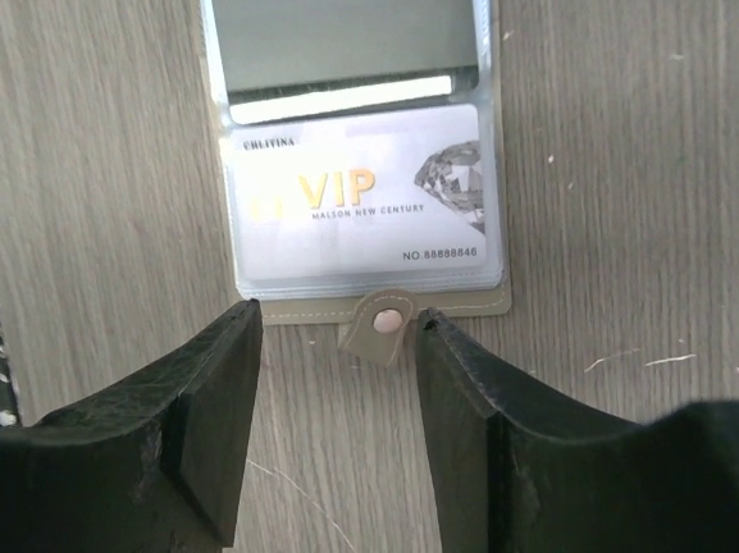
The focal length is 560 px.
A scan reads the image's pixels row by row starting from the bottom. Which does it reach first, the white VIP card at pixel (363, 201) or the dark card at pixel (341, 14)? the white VIP card
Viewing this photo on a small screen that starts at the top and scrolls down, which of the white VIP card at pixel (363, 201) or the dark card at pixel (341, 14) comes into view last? the white VIP card
